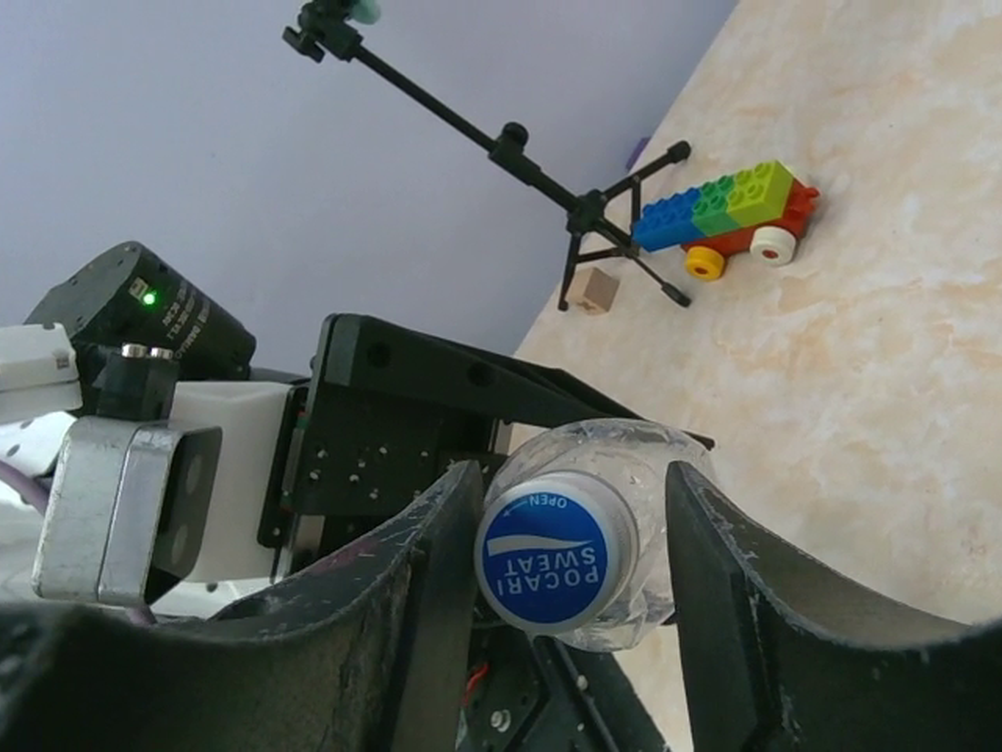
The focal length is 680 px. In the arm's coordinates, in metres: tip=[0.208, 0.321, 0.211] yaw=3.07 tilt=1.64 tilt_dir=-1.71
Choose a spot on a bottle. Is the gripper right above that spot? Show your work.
Bottle: at (572, 531)
Spot straight below the gripper: (987, 704)
Offset right in the image ≈ 0.006 m (measured in the arm's xy plane; from this camera angle, the point appears left of the landing spot)
Offset up in the image ≈ -0.021 m (measured in the arm's xy plane; from this camera angle, the point appears above the landing spot)
Image right, in the arm's axes = (cos(yaw), sin(yaw)) = (cos(3.07), sin(3.07)) = (-0.997, 0.072)
Image up, in the arm's axes = (-sin(yaw), cos(yaw)) = (-0.072, -0.997)
Move = offset right * image right + offset up * image up = 0.006 * (-0.997, 0.072) + (-0.021) * (-0.072, -0.997) = (-0.004, 0.021) m
New position = tip + move = (0.208, 0.321) + (-0.004, 0.021) = (0.204, 0.342) m
Distance to move = sqrt((-0.004)^2 + 0.021^2) = 0.021 m
Lined up (within 0.02 m)? 0.021 >= 0.02, so no
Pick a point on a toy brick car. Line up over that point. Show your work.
Toy brick car: at (742, 212)
Spot straight below the gripper: (987, 704)
Offset right in the image ≈ -0.010 m
Offset up in the image ≈ 0.289 m
Image right, in the arm's axes = (cos(yaw), sin(yaw)) = (cos(3.07), sin(3.07)) = (-0.997, 0.072)
Image up, in the arm's axes = (-sin(yaw), cos(yaw)) = (-0.072, -0.997)
Move = offset right * image right + offset up * image up = -0.010 * (-0.997, 0.072) + 0.289 * (-0.072, -0.997) = (-0.011, -0.289) m
New position = tip + move = (0.208, 0.321) + (-0.011, -0.289) = (0.197, 0.032) m
Distance to move = sqrt((-0.011)^2 + (-0.289)^2) = 0.289 m
Lined up already (within 0.02 m)? 0.289 >= 0.02, so no
